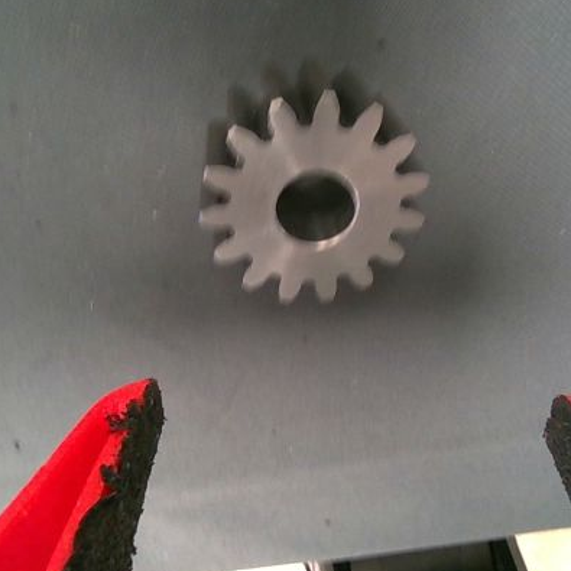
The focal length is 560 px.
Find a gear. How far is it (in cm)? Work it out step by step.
Position in the image: (315, 195)
Opposite edges: (277, 98), (341, 275)
Span in pixels = √((341 − 277)² + (275 − 98)²) = 188 px
Actual span ≈ 4.0 cm
Depth = focal length × actual span ÷ span in pixels = 560 × 4.0 ÷ 188 = 11.9 cm
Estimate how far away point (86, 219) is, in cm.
12.6
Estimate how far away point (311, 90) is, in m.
0.115
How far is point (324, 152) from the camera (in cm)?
11.0
